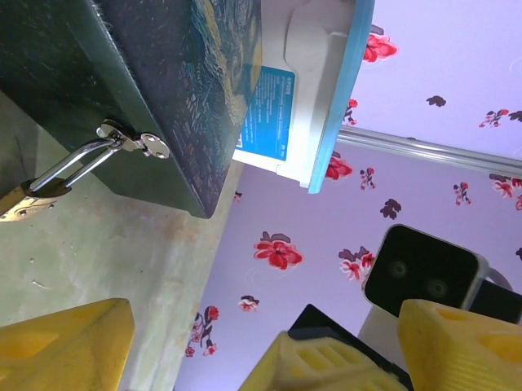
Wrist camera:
The brass padlock near (x=15, y=202) sideways from the fingers: how far? Don't use digits.
Left: twelve centimetres.
Estimate how much forward motion is left before the fingertips draw level with the brass padlock near (x=15, y=202). Don't use digits.
Six centimetres.
